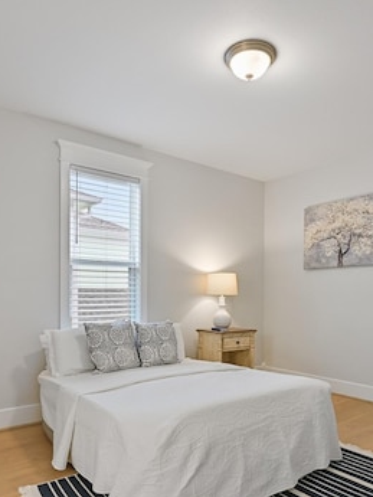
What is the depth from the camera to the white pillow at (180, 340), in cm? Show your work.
Opposite edges: (177, 322), (183, 361)
Actual span across the view ≈ 33.2 cm
Apparent span = √((183 − 177)² + (361 − 322)²) = 39 px
Focal length ≈ 390 px
Depth = focal length × actual span ÷ apparent span = 390 × 33.2 ÷ 39 = 332.0 cm
